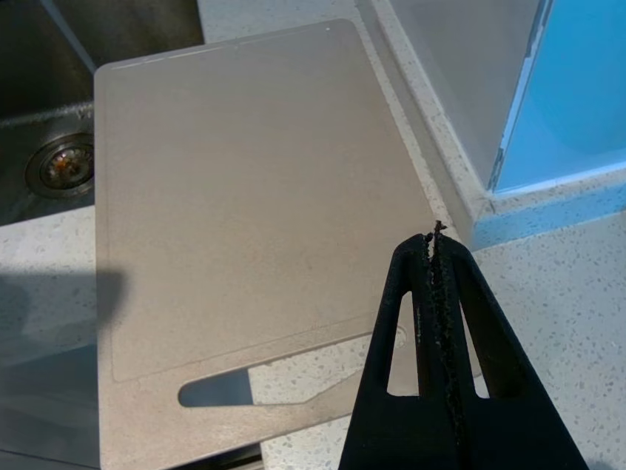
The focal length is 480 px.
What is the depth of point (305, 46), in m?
0.455
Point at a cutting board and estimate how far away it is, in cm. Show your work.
Location: (263, 202)
Opposite edges: (110, 273), (431, 211)
Size in pixels = sqrt((431 - 110)**2 + (273 - 211)**2) = 327 px
True size ~ 23.9 cm
Distance from the camera = focal length * true size / size in pixels = 480 * 23.9 / 327 = 35.1 cm
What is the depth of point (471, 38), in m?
0.279
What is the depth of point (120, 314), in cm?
32.5
